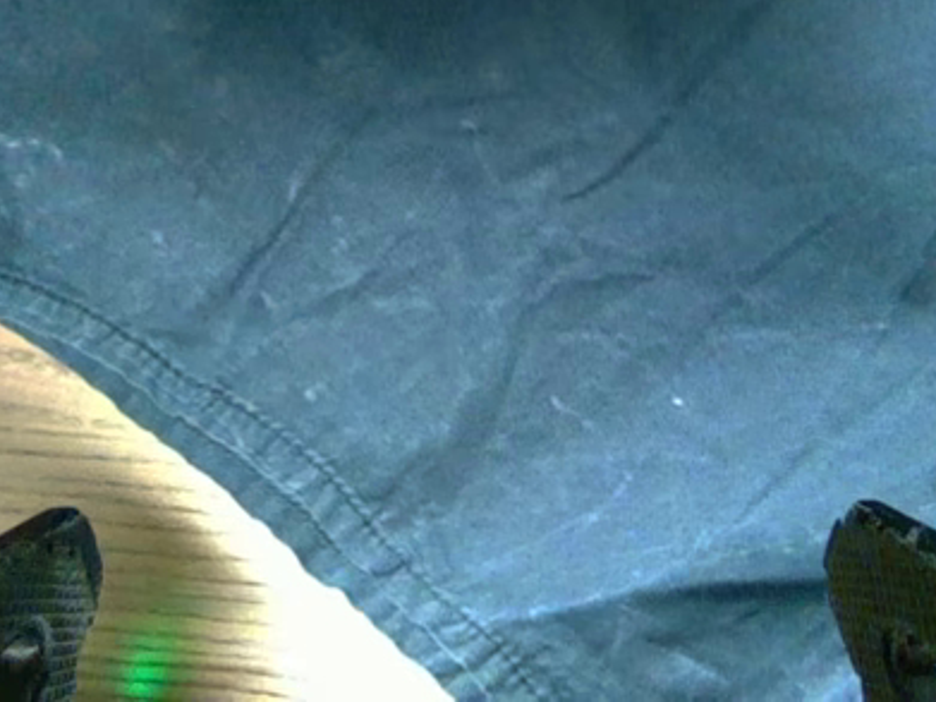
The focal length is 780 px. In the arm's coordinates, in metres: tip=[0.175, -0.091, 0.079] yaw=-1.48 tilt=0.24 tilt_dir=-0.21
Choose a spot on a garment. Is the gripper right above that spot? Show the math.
Garment: at (599, 190)
Going straight down, the gripper lands at: (435, 323)
Offset right in the picture ≈ 0.038 m
Offset up in the picture ≈ 0.032 m
Picture right, in the arm's axes = (cos(yaw), sin(yaw)) = (cos(-1.48), sin(-1.48)) = (0.091, -0.996)
Picture up, in the arm's axes = (-sin(yaw), cos(yaw)) = (0.996, 0.091)
Move = offset right × picture right + offset up × picture up = 0.038 × (0.091, -0.996) + 0.032 × (0.996, 0.091) = (0.035, -0.035) m
Goal = tip + move = (0.175, -0.091) + (0.035, -0.035) = (0.210, -0.126) m
Distance to move = √(0.035² + (-0.035)²) = 0.049 m
Lined up (within 0.02 m)? 0.049 ≥ 0.02, so no
